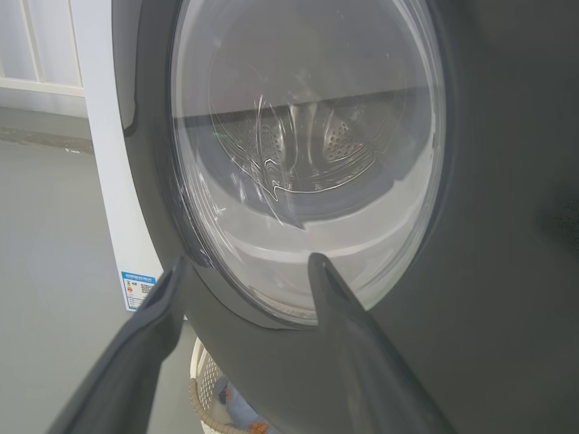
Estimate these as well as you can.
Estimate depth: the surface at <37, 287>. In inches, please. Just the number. 23.5
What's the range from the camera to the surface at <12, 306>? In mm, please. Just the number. 546
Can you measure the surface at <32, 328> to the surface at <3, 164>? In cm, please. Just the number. 78.4
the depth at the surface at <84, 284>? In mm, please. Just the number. 632
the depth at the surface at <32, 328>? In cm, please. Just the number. 52.0
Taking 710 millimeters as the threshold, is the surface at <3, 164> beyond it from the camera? yes
